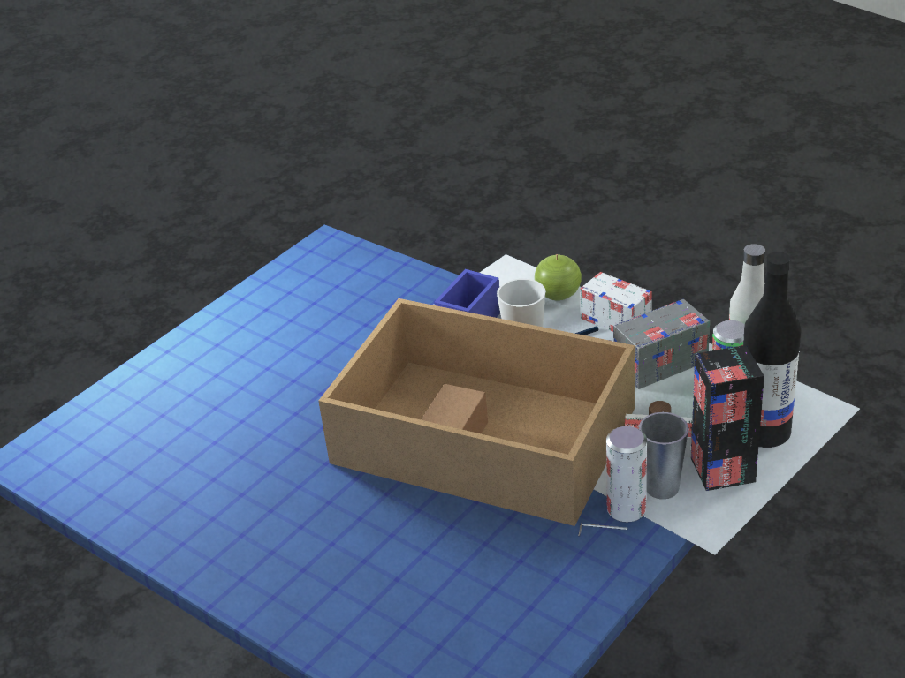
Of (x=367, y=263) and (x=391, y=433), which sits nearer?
(x=391, y=433)

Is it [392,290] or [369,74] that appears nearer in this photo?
[392,290]

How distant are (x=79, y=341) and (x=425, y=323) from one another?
1565mm

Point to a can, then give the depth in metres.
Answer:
(626, 473), 1.780 metres

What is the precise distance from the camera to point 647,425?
1847 millimetres

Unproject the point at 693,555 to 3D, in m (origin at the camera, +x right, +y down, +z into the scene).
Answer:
(0.470, 0.423, 2.645)

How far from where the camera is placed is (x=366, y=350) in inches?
78.70

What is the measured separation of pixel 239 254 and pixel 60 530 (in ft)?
5.794

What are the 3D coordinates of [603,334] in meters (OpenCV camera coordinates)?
(0.242, -0.008, 2.178)

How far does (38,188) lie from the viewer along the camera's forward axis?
4.007m

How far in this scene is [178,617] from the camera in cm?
262.0

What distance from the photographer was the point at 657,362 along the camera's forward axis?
2.048m

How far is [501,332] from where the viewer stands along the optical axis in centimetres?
203.2

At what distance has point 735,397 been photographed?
1781mm

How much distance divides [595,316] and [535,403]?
219 mm

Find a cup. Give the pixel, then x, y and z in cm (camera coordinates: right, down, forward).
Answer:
[664, 453], at (28.2, 15.3, 180.7)

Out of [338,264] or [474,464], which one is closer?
[474,464]

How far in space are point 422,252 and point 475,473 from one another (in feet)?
5.784

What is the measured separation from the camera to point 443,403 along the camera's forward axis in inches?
77.62
